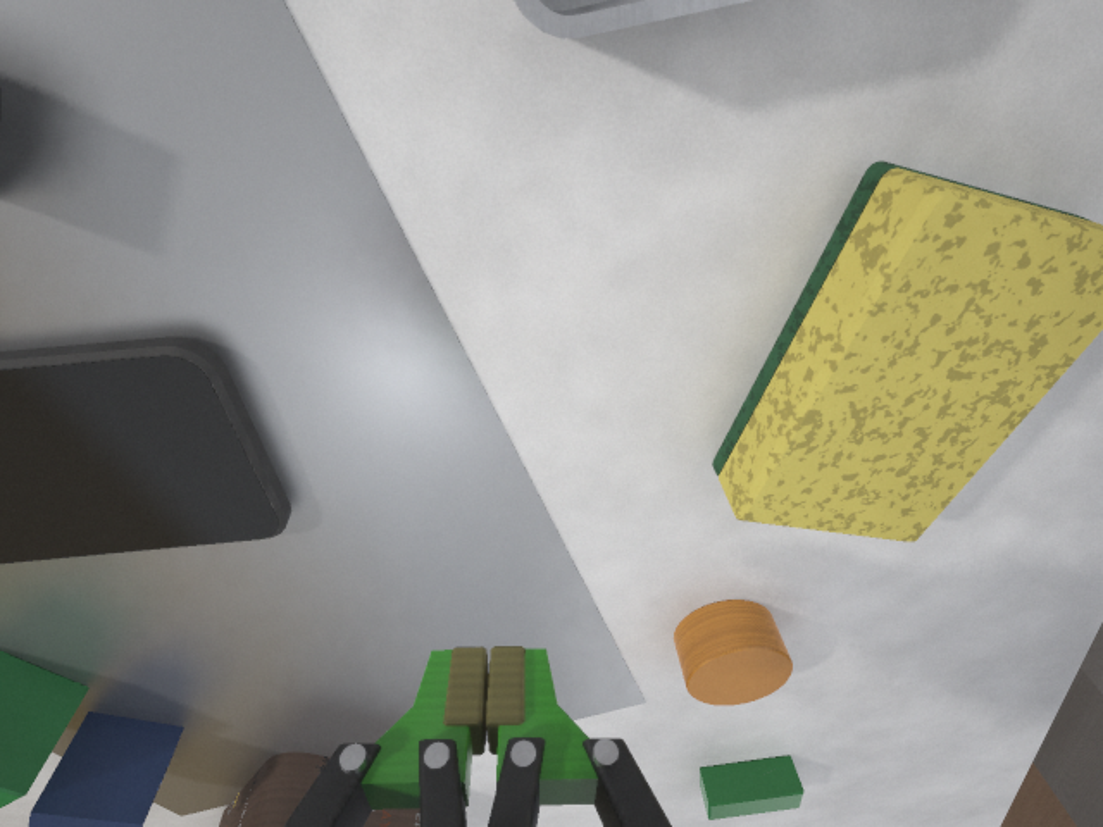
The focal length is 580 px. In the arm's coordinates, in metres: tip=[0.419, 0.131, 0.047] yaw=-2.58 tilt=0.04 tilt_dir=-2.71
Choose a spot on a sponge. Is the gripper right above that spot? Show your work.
Sponge: at (910, 355)
Spot straight below the gripper: (493, 457)
Error right in the image ≈ 0.104 m
Error up in the image ≈ 0.050 m
Image right, in the arm's axes = (cos(yaw), sin(yaw)) = (cos(-2.58), sin(-2.58)) = (-0.846, -0.533)
Image up, in the arm's axes = (-sin(yaw), cos(yaw)) = (0.533, -0.846)
Move = error right × image right + error up × image up = 0.104 × (-0.846, -0.533) + 0.050 × (0.533, -0.846) = (-0.061, -0.098) m
Target = tip + move = (0.419, 0.131) + (-0.061, -0.098) = (0.358, 0.033) m
Length of the move = √((-0.061)² + (-0.098)²) = 0.115 m
Lined up (within 0.02 m)? 0.115 ≥ 0.02, so no
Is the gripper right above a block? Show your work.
Block: at (750, 788)
Spot straight below the gripper: (493, 457)
Error right in the image ≈ 0.133 m
Error up in the image ≈ -0.235 m
Image right, in the arm's axes = (cos(yaw), sin(yaw)) = (cos(-2.58), sin(-2.58)) = (-0.846, -0.533)
Image up, in the arm's axes = (-sin(yaw), cos(yaw)) = (0.533, -0.846)
Move = error right × image right + error up × image up = 0.133 × (-0.846, -0.533) + (-0.235) × (0.533, -0.846) = (-0.238, 0.128) m
Target = tip + move = (0.419, 0.131) + (-0.238, 0.128) = (0.181, 0.259) m
Length of the move = √((-0.238)² + 0.128²) = 0.270 m
Lined up (within 0.02 m)? 0.270 ≥ 0.02, so no
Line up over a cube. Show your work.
Cube: at (107, 774)
Spot straight below the gripper: (493, 457)
Error right in the image ≈ -0.167 m
Error up in the image ≈ -0.148 m
Image right, in the arm's axes = (cos(yaw), sin(yaw)) = (cos(-2.58), sin(-2.58)) = (-0.846, -0.533)
Image up, in the arm's axes = (-sin(yaw), cos(yaw)) = (0.533, -0.846)
Move = error right × image right + error up × image up = -0.167 × (-0.846, -0.533) + (-0.148) × (0.533, -0.846) = (0.062, 0.214) m
Target = tip + move = (0.419, 0.131) + (0.062, 0.214) = (0.481, 0.345) m
Length of the move = √(0.062² + 0.214²) = 0.223 m
Already lined up (within 0.02 m)? 0.223 ≥ 0.02, so no
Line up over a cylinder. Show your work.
Cylinder: at (731, 653)
Spot straight below the gripper: (493, 457)
Error right in the image ≈ 0.088 m
Error up in the image ≈ -0.084 m
Image right, in the arm's axes = (cos(yaw), sin(yaw)) = (cos(-2.58), sin(-2.58)) = (-0.846, -0.533)
Image up, in the arm's axes = (-sin(yaw), cos(yaw)) = (0.533, -0.846)
Move = error right × image right + error up × image up = 0.088 × (-0.846, -0.533) + (-0.084) × (0.533, -0.846) = (-0.119, 0.024) m
Target = tip + move = (0.419, 0.131) + (-0.119, 0.024) = (0.300, 0.155) m
Length of the move = √((-0.119)² + 0.024²) = 0.121 m
Already lined up (within 0.02 m)? 0.121 ≥ 0.02, so no
